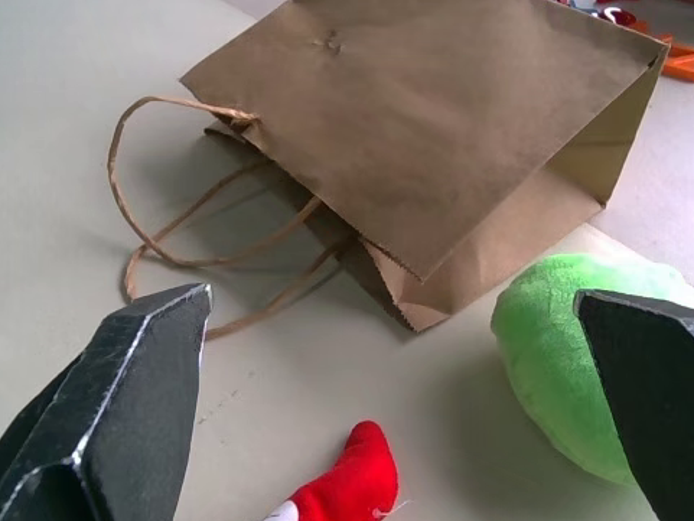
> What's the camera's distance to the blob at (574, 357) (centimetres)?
The depth is 19.1 centimetres.
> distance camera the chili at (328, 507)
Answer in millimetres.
Estimated at 183 millimetres.
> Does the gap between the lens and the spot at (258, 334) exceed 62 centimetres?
Nope.
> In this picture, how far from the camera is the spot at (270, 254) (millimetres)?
About 289 millimetres.
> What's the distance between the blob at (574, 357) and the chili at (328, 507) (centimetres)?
My estimate is 9.4 centimetres.
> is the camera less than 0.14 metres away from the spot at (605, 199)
Nope.
